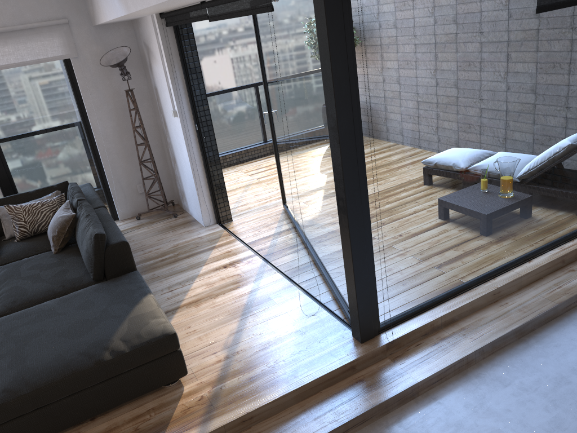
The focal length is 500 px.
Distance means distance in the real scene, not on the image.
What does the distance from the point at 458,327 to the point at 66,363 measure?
233 cm

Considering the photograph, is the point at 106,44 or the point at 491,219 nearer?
the point at 491,219

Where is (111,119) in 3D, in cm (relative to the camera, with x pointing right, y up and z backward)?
(-190, 112, -537)

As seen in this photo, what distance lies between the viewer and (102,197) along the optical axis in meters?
5.64

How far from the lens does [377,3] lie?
2467 millimetres

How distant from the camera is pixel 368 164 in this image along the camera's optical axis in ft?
8.94

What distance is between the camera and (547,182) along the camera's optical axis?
352cm

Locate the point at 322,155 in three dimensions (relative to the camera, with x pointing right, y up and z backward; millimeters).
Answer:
(209, 425, -3107)

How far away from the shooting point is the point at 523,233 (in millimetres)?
3548

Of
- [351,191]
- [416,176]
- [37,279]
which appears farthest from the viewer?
[37,279]

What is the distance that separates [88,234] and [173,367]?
1.32m

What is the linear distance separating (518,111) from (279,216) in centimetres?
264

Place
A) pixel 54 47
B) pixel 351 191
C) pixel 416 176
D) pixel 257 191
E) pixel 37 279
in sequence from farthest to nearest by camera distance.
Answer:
pixel 257 191
pixel 54 47
pixel 37 279
pixel 416 176
pixel 351 191

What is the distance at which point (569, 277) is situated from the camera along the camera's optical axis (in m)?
3.53

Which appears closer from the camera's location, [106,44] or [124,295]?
[124,295]

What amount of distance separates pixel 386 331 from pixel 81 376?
5.81 ft

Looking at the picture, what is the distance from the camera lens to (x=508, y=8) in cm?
288

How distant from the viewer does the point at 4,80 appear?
16.0 ft

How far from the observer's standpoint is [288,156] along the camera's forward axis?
4429mm

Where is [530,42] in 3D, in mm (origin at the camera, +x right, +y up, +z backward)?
(1475, 1107, -3046)

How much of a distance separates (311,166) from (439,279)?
1.15 m

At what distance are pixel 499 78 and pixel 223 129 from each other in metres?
4.73
